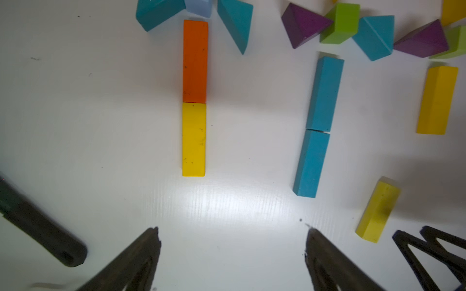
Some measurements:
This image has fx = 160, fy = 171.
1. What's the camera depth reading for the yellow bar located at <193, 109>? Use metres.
0.206 m.
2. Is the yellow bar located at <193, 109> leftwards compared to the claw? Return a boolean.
True
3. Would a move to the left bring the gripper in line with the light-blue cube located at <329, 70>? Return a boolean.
False
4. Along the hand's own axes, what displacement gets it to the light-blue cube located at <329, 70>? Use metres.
Right by 0.128 m, then up by 0.074 m, then forward by 0.172 m.
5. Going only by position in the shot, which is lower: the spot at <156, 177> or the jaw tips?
The jaw tips.
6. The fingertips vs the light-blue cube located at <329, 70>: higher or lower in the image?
Lower.
